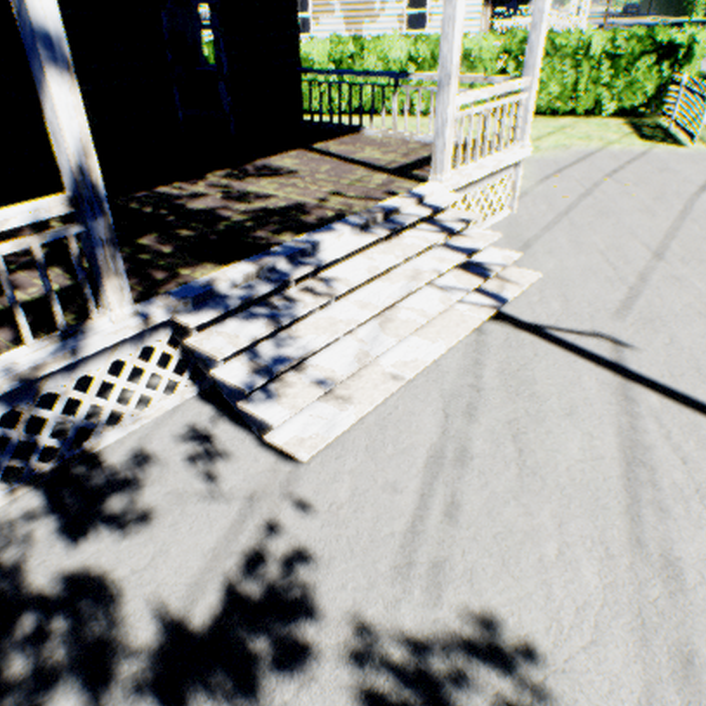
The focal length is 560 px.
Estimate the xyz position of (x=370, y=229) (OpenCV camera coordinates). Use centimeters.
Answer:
(18, -138, 646)

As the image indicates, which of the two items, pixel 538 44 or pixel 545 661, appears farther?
pixel 538 44

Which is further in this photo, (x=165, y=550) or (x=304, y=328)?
(x=304, y=328)

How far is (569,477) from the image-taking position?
14.4 feet

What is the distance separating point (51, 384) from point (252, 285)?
1929mm

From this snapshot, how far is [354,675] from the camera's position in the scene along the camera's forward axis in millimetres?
3021

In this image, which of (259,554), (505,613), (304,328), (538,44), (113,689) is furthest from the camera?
(538,44)

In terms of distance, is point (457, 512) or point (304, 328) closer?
point (457, 512)

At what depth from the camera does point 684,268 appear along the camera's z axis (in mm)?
7894

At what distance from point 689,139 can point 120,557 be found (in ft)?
51.8

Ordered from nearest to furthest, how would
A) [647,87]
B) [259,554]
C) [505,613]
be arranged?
[505,613], [259,554], [647,87]

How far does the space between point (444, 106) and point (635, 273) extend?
3.37 m

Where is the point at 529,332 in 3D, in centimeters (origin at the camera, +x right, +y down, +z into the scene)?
(198, -21, 640)

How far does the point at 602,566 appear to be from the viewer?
3.67m

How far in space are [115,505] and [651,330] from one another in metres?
5.81

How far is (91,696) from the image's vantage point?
2.89 metres

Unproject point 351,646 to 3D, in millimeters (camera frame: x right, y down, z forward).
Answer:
(-13, 1735, 3171)

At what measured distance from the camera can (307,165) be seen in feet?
30.0

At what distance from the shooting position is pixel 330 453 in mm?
4637

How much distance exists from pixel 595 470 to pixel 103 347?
157 inches

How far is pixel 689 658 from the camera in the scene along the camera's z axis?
10.3 ft

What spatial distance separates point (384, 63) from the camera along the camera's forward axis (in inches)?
710

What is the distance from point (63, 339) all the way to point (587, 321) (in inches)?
216
